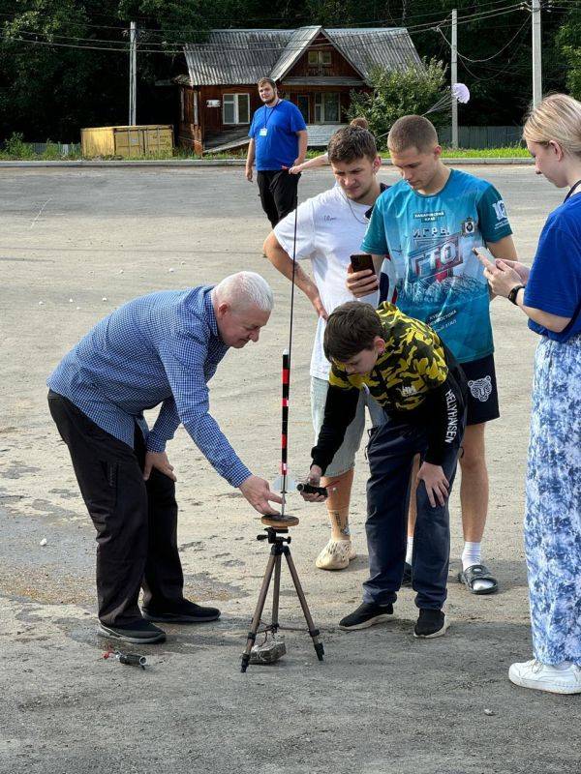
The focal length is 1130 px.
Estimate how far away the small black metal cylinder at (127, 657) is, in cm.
443.8
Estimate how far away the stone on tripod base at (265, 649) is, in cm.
439.5
